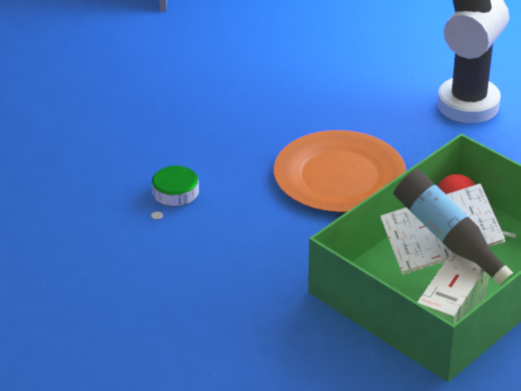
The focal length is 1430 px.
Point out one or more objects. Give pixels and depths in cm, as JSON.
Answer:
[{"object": "can", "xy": [175, 186], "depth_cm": 257.3}, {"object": "plate", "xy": [336, 169], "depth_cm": 265.9}]

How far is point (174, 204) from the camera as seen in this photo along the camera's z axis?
8.443 feet

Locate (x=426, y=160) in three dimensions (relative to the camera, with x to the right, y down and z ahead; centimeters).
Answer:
(29.1, -6.2, 249.1)

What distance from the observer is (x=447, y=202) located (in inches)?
91.03

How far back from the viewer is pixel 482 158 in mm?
2533

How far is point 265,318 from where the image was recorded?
235.5cm

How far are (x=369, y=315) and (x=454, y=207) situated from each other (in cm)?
22.3

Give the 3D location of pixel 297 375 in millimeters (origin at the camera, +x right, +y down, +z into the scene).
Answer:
(59, 284, 2253)

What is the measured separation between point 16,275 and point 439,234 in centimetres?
72.3

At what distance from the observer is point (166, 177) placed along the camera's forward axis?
2591 mm

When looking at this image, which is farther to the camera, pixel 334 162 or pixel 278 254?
pixel 334 162

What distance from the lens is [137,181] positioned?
2.641m

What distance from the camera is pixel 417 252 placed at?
2352 mm

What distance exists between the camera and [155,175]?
2.597 meters

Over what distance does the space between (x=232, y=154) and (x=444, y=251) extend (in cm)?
53.4

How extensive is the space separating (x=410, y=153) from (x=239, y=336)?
1.913 feet

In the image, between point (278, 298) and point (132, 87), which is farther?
point (132, 87)

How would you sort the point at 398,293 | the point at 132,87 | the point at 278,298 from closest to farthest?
the point at 398,293 → the point at 278,298 → the point at 132,87
